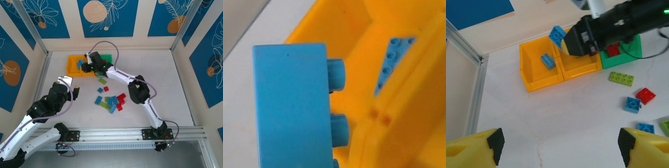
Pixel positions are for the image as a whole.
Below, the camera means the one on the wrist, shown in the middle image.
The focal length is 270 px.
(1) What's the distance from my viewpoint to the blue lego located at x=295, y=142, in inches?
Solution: Approx. 2.5 in
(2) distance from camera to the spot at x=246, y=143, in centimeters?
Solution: Approx. 30.8 cm
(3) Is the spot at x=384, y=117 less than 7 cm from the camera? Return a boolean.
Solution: False
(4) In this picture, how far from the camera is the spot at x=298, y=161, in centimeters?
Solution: Approx. 6.3 cm
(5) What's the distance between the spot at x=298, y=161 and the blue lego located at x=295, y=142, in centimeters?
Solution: Approx. 0.5 cm
